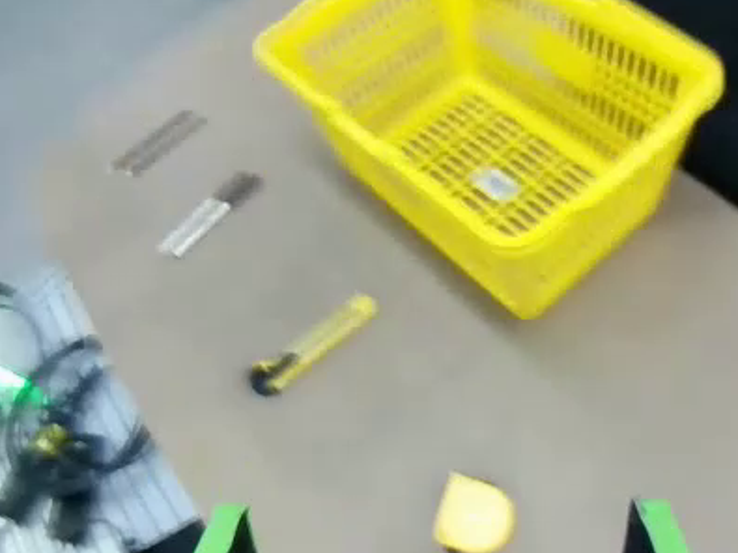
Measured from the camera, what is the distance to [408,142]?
75.8cm

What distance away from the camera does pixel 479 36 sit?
71.9cm

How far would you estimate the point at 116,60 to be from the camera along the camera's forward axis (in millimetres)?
2597

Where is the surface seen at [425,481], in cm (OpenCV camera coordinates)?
(4.7, 17.7, 56.5)

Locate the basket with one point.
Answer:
(397, 185)

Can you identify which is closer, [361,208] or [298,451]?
[298,451]

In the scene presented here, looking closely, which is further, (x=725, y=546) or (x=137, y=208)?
(x=137, y=208)

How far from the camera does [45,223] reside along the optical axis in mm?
864

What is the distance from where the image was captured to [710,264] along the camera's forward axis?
0.597 metres

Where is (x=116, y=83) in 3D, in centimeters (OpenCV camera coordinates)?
(-101.4, -77.1, 250.9)

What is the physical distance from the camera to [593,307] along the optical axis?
1.990ft

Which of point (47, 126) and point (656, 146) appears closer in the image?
point (656, 146)

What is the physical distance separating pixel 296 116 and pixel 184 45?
29.7 centimetres

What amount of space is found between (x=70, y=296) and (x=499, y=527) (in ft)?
2.479

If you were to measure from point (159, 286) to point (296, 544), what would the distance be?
34.1 cm

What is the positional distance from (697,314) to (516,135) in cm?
28.3

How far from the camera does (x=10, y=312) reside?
0.927 metres

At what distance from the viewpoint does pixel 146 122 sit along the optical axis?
2.996 feet
